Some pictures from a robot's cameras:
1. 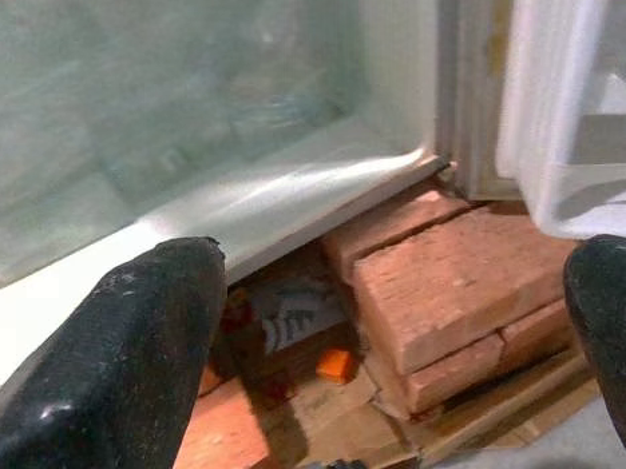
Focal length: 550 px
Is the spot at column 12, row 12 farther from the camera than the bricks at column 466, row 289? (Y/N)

N

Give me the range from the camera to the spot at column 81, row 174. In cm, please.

About 42.8 centimetres

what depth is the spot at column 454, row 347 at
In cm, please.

About 45.5 centimetres

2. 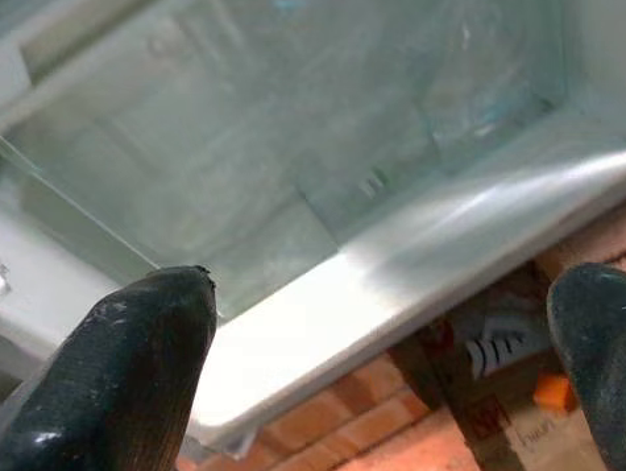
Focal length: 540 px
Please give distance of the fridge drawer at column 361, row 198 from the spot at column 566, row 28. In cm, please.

About 20.0 centimetres

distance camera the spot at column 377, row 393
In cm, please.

About 46.3 centimetres

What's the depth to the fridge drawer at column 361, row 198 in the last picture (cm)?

About 43.2 centimetres

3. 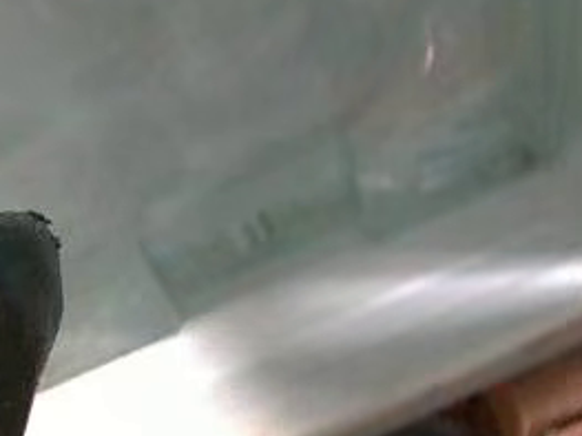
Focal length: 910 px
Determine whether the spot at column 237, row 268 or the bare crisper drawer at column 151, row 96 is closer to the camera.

The bare crisper drawer at column 151, row 96

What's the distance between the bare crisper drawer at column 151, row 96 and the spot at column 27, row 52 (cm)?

About 5.7 centimetres

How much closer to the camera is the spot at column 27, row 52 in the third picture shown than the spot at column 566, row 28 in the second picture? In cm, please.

5.2 centimetres

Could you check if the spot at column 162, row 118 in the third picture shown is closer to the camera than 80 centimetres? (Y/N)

Y

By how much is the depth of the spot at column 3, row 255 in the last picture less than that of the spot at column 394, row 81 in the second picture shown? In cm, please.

29.5 centimetres

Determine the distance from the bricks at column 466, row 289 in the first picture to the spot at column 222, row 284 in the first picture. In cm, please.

About 35.9 centimetres

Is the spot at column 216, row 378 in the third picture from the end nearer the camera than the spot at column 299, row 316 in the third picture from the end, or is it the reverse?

The spot at column 216, row 378 in the third picture from the end

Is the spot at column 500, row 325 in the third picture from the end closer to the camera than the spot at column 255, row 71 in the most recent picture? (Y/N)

N

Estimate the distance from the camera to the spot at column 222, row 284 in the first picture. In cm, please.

About 10.5 centimetres

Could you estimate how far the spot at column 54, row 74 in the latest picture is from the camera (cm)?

About 35.3 centimetres

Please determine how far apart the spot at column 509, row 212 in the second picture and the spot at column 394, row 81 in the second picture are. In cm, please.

About 12.8 centimetres

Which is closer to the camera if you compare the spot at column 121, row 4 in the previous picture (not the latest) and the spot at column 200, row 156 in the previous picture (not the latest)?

The spot at column 121, row 4 in the previous picture (not the latest)

